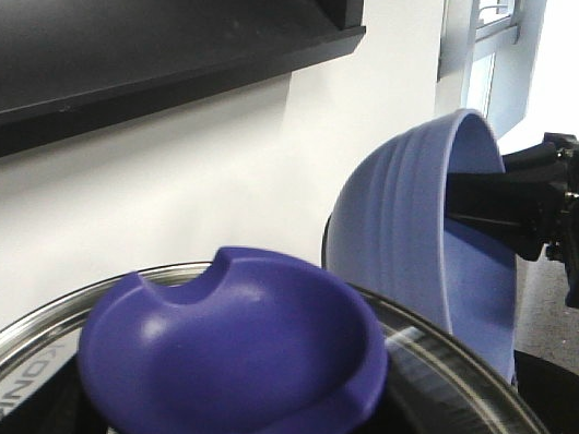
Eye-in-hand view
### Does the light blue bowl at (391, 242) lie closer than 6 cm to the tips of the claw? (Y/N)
N

